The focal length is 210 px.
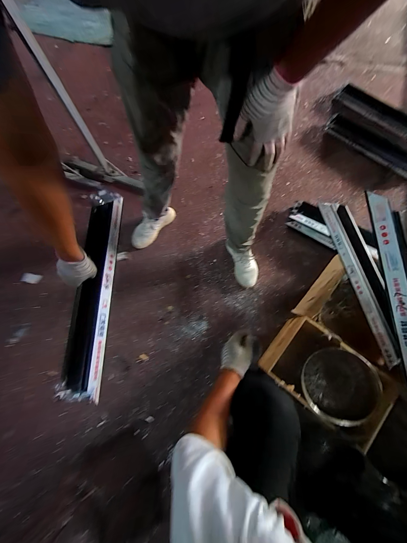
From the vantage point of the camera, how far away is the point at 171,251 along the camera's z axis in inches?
45.40

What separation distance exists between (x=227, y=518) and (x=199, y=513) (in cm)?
4.0

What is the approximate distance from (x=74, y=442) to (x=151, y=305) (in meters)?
0.664

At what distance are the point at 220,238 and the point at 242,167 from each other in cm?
57.5

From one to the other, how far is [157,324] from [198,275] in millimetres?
318

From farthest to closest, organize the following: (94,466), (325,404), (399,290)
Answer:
(94,466) → (325,404) → (399,290)

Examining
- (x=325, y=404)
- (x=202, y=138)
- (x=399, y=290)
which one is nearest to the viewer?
(x=399, y=290)

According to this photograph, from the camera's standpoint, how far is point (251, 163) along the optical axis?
0.529m

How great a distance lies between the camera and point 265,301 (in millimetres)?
1046

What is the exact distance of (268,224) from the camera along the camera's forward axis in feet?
3.829

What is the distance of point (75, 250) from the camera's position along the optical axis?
1.668ft

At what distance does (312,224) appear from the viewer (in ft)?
3.468

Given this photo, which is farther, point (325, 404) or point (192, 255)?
point (192, 255)

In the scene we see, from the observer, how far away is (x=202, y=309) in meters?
1.054

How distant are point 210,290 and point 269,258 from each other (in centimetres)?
35.1

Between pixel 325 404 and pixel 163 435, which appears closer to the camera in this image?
pixel 325 404

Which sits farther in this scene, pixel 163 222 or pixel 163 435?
pixel 163 222

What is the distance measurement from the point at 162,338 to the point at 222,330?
0.298 m

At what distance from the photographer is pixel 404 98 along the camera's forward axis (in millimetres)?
1451

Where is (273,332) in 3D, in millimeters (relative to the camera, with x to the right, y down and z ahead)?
(332, 291, 1002)

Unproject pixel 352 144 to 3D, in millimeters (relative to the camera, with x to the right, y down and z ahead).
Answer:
(912, -778, 1294)

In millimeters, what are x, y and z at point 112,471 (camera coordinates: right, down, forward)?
(-375, 827, 873)

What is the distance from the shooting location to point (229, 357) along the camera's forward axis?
0.613 meters
